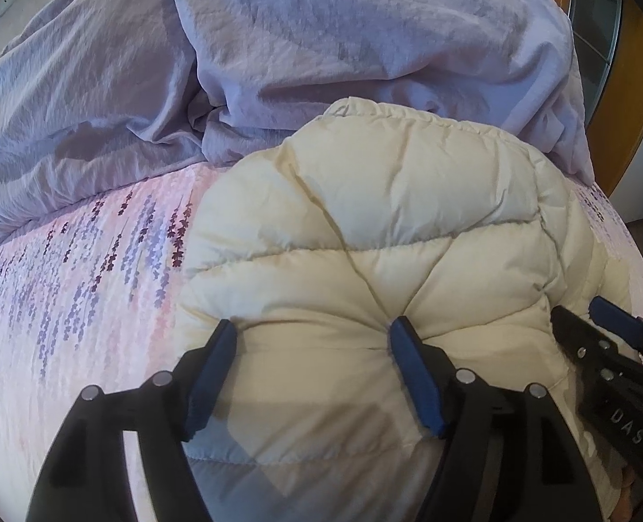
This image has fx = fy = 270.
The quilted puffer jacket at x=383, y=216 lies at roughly 11cm from the camera.
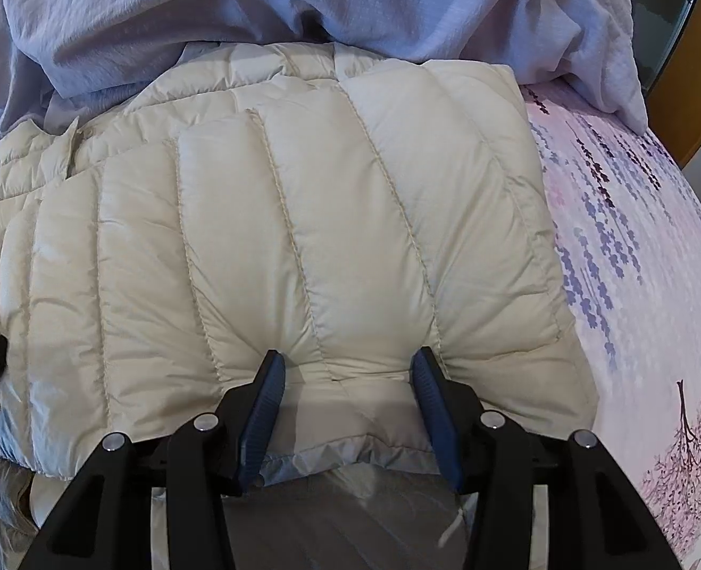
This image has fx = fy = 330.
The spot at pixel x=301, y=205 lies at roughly 12cm from the camera.
